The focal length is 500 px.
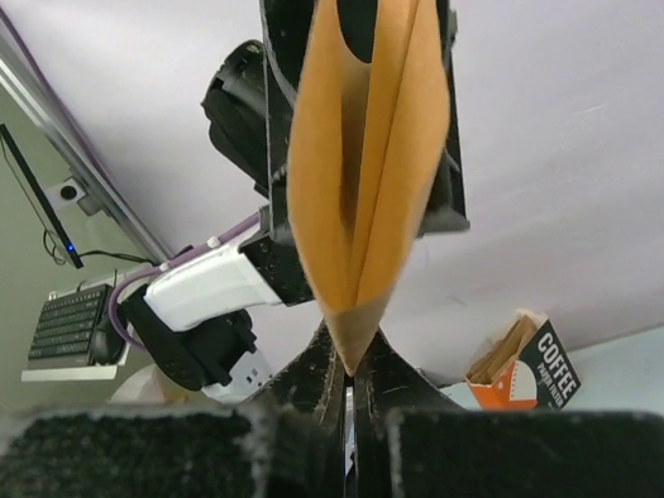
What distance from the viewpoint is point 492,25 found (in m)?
0.599

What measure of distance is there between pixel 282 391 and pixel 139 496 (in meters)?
0.054

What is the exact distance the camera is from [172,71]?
70.5cm

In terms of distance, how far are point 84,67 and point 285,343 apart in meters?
0.559

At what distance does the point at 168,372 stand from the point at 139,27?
1.537 ft

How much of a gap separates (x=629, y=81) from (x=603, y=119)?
52mm

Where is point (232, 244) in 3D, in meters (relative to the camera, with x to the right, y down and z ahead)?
(-0.076, -0.003, 0.383)

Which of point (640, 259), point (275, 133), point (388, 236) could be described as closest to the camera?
point (388, 236)

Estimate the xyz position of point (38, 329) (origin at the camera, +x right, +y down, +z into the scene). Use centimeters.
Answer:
(-60.7, 16.7, 104.1)

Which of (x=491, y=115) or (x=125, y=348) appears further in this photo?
(x=125, y=348)

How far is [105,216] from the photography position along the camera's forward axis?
33.36 inches

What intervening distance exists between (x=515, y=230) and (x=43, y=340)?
0.910 metres

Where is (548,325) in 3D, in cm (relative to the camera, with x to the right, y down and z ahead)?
(29.0, 10.2, 64.6)

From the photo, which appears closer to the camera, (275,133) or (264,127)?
(275,133)

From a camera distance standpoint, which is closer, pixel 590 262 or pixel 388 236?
pixel 388 236

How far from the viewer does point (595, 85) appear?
60.7 centimetres

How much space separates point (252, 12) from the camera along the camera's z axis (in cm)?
64.1

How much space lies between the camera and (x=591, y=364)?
0.703m

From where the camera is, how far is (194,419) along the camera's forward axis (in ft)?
0.112

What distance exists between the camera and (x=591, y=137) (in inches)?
25.12

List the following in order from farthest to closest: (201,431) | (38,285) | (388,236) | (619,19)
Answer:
(38,285) > (619,19) > (388,236) > (201,431)

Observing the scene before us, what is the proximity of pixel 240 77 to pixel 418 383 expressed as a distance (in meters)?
0.232

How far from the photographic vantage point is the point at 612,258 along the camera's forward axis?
2.353 feet
